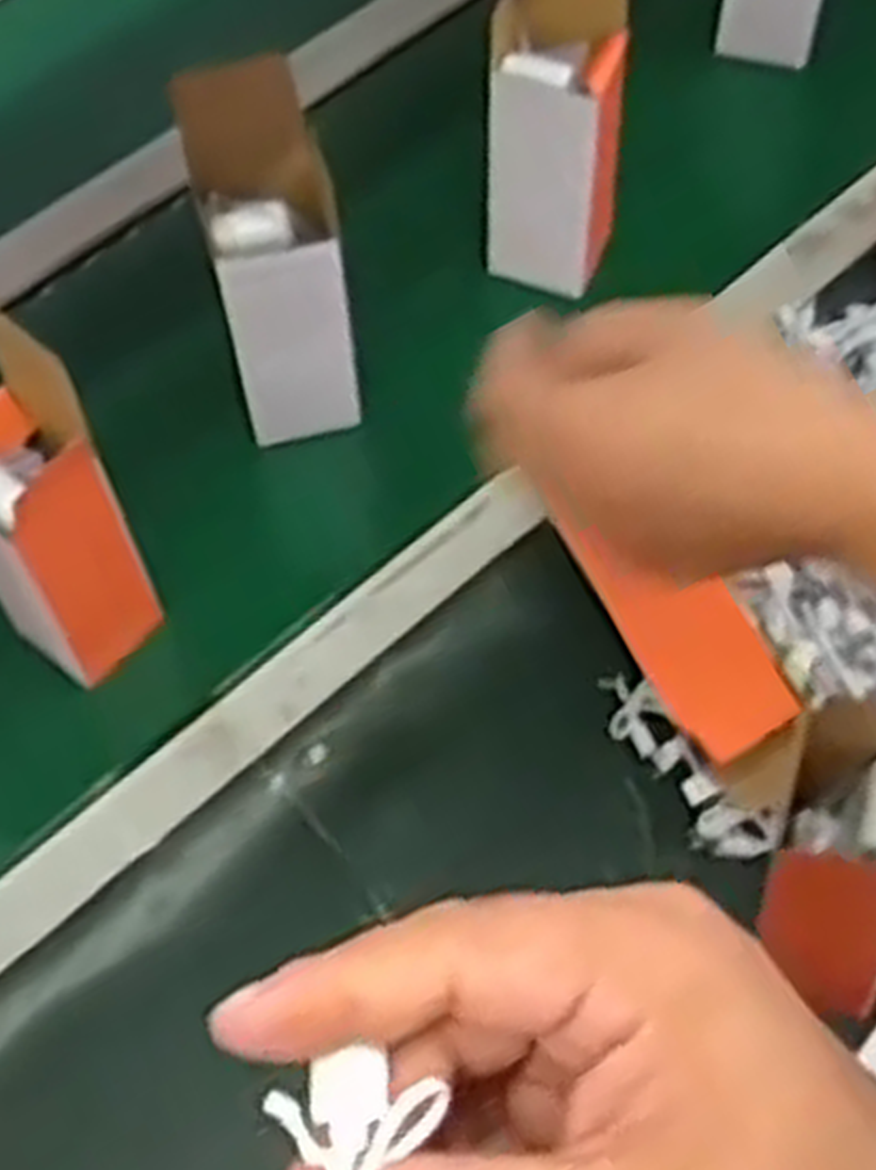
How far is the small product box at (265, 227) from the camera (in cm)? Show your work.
Edge pixels: (228, 64), (321, 437)
Real span ~ 20.9 cm
Apparent span = sqrt((321 - 228)**2 + (437 - 64)**2) = 384 px
Focal length ~ 1570 px
Depth = focal length * real span / apparent span = 1570 * 20.9 / 384 = 85.5 cm
